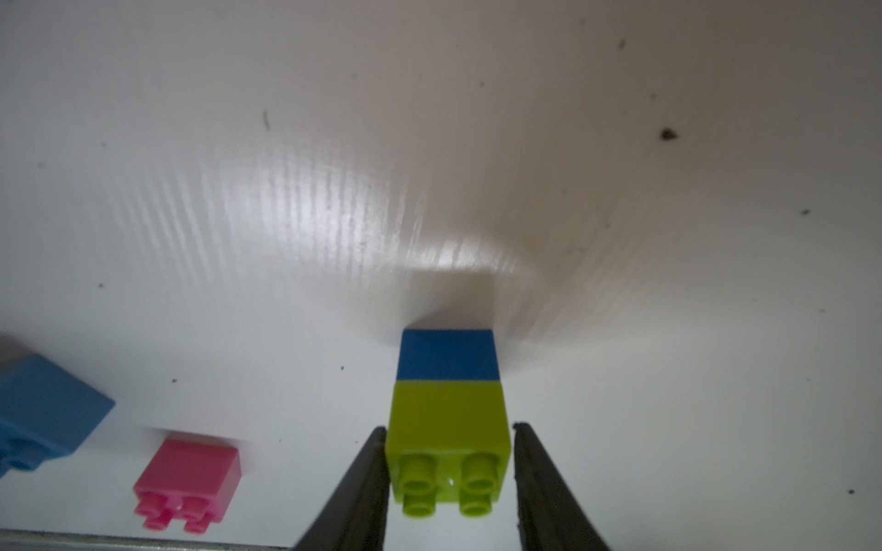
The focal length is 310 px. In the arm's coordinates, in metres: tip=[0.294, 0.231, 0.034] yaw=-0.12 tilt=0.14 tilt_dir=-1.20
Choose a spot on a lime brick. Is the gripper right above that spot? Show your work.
Lime brick: pixel (448, 425)
Going straight down, the gripper lands at: (447, 447)
Gap right in the image ~ 0.000 m
Gap up in the image ~ 0.017 m
Image right, in the arm's axes = (cos(yaw), sin(yaw)) = (cos(-0.12), sin(-0.12)) = (0.993, -0.120)
Image up, in the arm's axes = (-sin(yaw), cos(yaw)) = (0.120, 0.993)
Move = gap right * image right + gap up * image up = 0.000 * (0.993, -0.120) + 0.017 * (0.120, 0.993) = (0.002, 0.017) m
Target = tip + move = (0.294, 0.231) + (0.002, 0.017) = (0.296, 0.248) m
Length of the move = sqrt(0.002**2 + 0.017**2) = 0.017 m
Lined up (within 0.02 m)? 0.017 < 0.02, so yes
